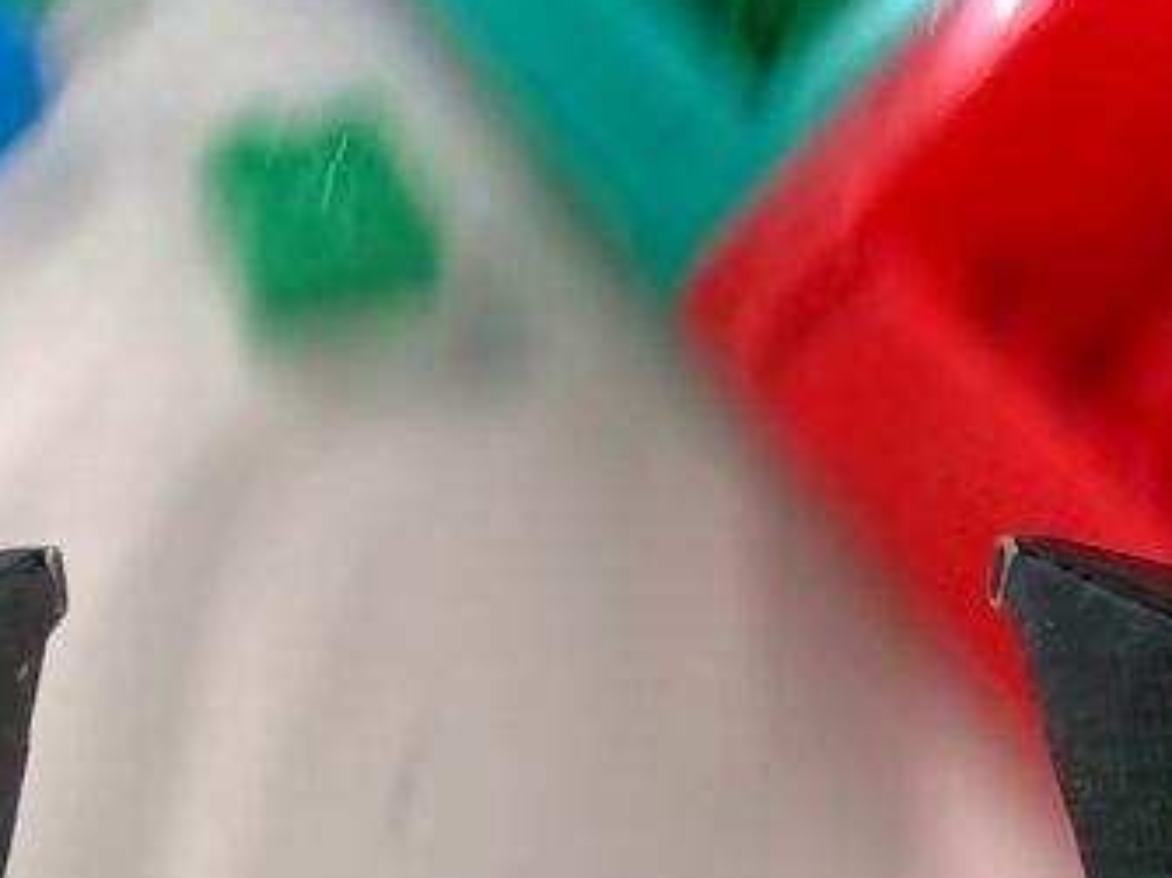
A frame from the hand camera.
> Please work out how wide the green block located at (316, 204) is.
Probably around 31 mm.
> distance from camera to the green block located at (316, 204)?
That's 219 mm.
